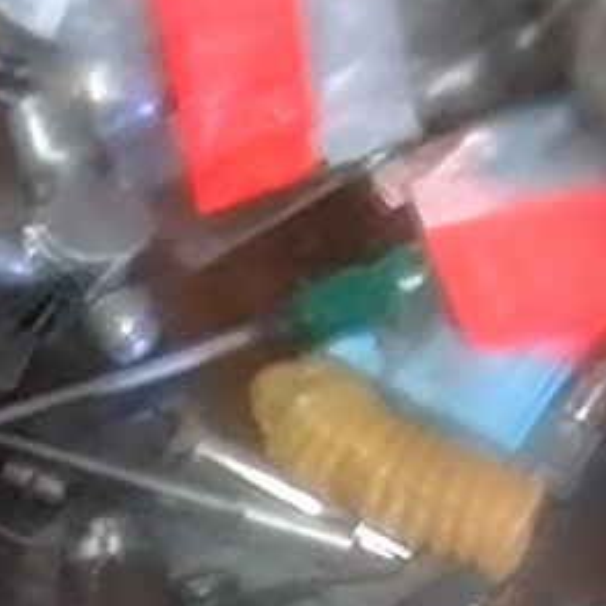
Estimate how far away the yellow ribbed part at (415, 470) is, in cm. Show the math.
Edges: (250, 385), (532, 543)
Actual size ≈ 13.5 cm
Apparent size = √((532 - 250)² + (543 - 385)²) = 323 px
Focal length ≈ 1560 px
Depth = focal length × actual size / apparent size = 1560 × 13.5 / 323 = 65.2 cm
